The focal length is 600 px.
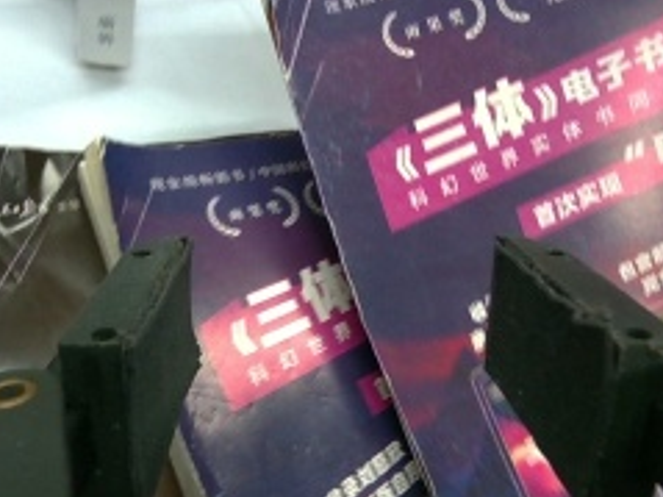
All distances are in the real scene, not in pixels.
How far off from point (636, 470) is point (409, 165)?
112 mm

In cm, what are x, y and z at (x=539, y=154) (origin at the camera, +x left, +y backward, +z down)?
(-6.0, -17.7, -2.7)

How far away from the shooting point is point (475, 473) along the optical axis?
0.16 metres

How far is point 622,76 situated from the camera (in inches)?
6.94

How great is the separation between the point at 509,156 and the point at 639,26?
52mm

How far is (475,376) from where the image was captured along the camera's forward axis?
17.4 centimetres

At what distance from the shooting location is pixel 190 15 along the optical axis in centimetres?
23.5

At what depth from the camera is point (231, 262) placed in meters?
0.16

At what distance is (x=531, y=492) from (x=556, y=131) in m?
0.10

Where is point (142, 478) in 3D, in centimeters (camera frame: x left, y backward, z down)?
(2.3, -7.3, 2.8)

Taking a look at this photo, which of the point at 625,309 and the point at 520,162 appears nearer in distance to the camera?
the point at 625,309

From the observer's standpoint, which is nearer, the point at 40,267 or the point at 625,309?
the point at 625,309

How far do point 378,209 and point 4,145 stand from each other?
0.348ft

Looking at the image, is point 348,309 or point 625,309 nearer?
point 625,309

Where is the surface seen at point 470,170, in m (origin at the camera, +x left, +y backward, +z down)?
(-0.040, -0.176, -0.022)

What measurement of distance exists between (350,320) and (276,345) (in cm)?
2.5

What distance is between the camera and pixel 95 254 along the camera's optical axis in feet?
0.53

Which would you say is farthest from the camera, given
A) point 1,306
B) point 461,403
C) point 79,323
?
point 461,403

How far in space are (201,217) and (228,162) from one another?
0.078ft

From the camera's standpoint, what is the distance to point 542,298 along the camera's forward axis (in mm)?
87

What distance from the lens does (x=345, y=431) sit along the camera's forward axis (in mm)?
152

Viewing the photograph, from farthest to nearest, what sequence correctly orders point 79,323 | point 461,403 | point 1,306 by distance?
point 461,403 > point 1,306 > point 79,323

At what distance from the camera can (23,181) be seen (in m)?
0.16
